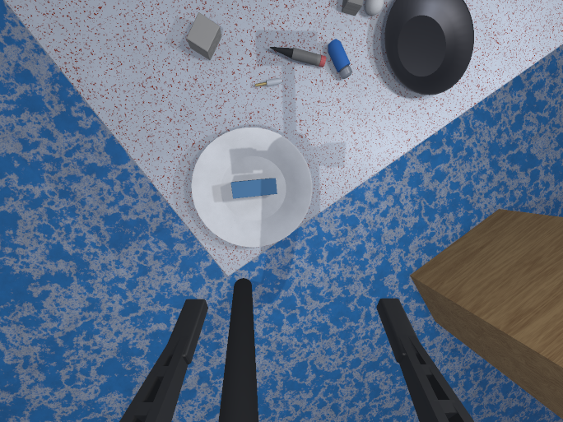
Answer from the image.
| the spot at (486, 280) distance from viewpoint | 97.5 cm. |
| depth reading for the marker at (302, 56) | 32.2 cm. |
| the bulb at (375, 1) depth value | 31.5 cm. |
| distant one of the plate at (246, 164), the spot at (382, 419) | The spot at (382, 419). |
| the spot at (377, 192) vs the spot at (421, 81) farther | The spot at (377, 192). |
